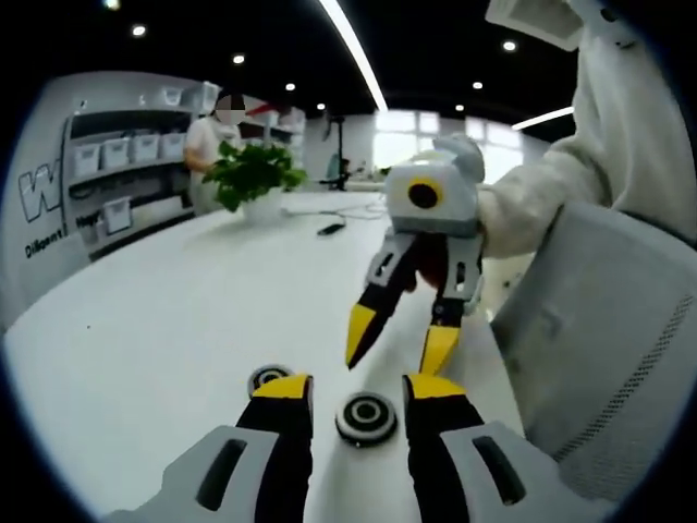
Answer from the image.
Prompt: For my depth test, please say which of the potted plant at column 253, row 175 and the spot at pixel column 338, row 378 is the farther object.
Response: the potted plant at column 253, row 175

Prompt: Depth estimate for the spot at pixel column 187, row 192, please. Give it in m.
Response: 2.155 m

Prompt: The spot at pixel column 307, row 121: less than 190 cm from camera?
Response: no

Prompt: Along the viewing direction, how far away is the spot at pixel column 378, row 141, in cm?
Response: 459.3 cm

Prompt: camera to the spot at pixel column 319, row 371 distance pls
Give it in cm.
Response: 19.7 cm

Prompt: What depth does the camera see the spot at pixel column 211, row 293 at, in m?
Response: 0.318 m

